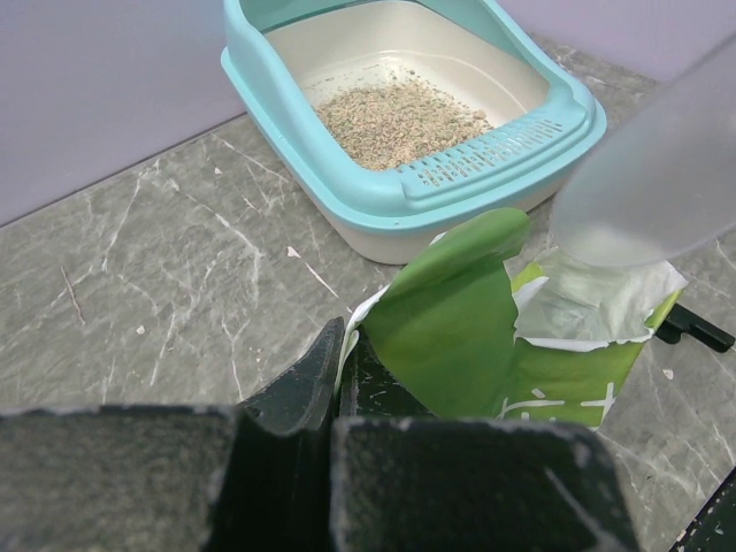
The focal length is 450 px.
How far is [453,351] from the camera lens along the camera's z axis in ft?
0.556

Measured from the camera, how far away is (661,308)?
20.0 cm

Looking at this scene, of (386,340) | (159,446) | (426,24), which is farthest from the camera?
(426,24)

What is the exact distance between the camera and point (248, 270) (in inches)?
19.74

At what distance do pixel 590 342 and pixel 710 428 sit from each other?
26.8cm

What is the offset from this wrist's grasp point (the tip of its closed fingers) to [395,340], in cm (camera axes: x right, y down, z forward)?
(1.6, 0.4, 0.8)

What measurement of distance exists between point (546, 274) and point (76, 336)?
0.466m

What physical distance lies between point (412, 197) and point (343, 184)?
0.065 metres

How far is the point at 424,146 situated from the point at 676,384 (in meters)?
0.380

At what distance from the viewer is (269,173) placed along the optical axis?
603mm

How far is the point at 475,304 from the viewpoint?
16.4cm

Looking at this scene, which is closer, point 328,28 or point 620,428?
point 620,428

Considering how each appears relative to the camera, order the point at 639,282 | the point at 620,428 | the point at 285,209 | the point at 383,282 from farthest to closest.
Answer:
the point at 285,209
the point at 383,282
the point at 620,428
the point at 639,282

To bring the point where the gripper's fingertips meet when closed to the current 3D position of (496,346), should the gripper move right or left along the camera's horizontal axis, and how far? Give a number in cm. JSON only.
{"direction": "right", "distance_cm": 5.7}

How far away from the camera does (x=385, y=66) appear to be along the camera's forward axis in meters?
0.740

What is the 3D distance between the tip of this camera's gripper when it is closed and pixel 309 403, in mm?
68

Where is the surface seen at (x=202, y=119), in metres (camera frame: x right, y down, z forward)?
(-0.252, -0.247, 0.690)

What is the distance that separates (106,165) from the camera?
64.0 cm

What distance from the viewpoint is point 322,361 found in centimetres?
10.6

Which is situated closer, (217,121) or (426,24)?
(426,24)

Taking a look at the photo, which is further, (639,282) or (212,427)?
(639,282)

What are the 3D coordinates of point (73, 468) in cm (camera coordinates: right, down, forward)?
(-2.1, 1.3, 3.1)

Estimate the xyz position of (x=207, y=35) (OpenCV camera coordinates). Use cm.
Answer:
(-22.0, -33.8, 61.7)

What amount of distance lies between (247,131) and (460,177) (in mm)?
389

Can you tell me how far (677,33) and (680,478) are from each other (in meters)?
0.633

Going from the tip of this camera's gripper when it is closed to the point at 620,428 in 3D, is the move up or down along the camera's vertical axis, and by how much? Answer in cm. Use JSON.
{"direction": "down", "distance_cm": 10.5}

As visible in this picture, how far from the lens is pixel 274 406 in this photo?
80mm
